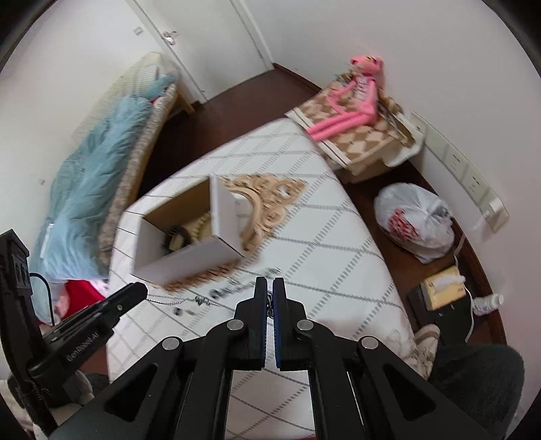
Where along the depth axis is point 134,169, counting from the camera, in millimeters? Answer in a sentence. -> The distance between the lens and point 134,169 is 792 mm.
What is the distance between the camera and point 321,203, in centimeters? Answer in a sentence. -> Along the camera's viewing axis, point 321,203 is 29.6 cm out.
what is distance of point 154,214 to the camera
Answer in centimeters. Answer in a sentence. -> The distance from the camera to point 154,214 is 34.9 cm.
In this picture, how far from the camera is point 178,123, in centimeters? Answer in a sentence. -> Looking through the camera, point 178,123 is about 200.4 cm away.
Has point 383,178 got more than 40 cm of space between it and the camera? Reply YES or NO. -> YES.
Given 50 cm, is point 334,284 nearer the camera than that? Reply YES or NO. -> YES.
